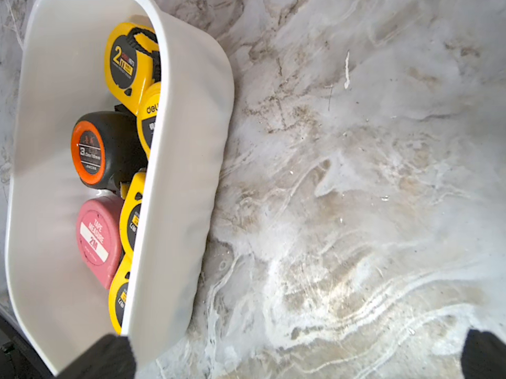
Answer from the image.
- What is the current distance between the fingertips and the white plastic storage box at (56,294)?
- 278 mm
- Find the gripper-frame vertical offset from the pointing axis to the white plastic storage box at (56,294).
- 137 mm down
